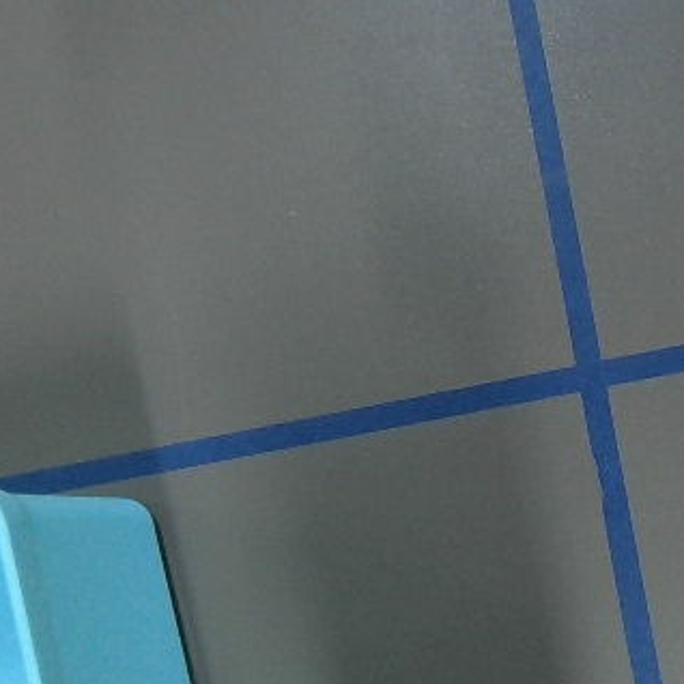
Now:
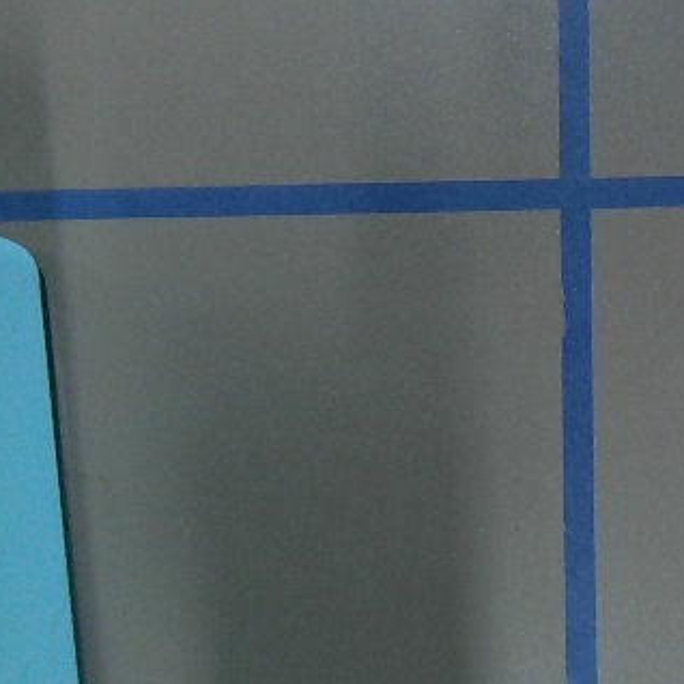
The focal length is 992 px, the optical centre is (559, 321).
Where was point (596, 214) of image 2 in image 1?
[613, 390]
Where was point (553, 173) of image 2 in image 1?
[570, 361]
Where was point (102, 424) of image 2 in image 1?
[222, 642]
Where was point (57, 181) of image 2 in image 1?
[157, 440]
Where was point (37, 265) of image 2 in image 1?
[151, 514]
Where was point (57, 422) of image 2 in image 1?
[184, 646]
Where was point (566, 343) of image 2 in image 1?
[606, 506]
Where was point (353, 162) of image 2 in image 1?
[399, 381]
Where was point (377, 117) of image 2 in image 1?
[413, 340]
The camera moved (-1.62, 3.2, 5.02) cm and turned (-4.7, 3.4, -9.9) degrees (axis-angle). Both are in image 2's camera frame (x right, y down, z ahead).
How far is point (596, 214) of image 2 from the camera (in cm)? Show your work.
In image 1: (613, 390)
Lens distortion: small
Without the rotation = (613, 390) rotated by (4.7, -3.4, 9.9) degrees = (549, 312)
Disparity in y = 312 - 214 = 98 px
Pixels from centre = 312 - 321 = -9 px
Depth = (focal length * move down - pixels from centre * move ahead) / disparity = (992 * 3.2 - (-9) * 5.02) / 98 = (3174.4 - (-45.18)) / 98 = 3219.58 / 98 = 32.9 cm
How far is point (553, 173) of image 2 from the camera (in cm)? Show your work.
In image 1: (570, 361)
Lens distortion: small
Without the rotation = (570, 361) rotated by (4.7, -3.4, 9.9) degrees = (511, 276)
Disparity in y = 276 - 173 = 103 px
Pixels from centre = 276 - 321 = -45 px
Depth = (focal length * move down - pixels from centre * move ahead) / disparity = (992 * 3.2 - (-45) * 5.02) / 103 = (3174.4 - (-225.9)) / 103 = 3400.3 / 103 = 33.0 cm
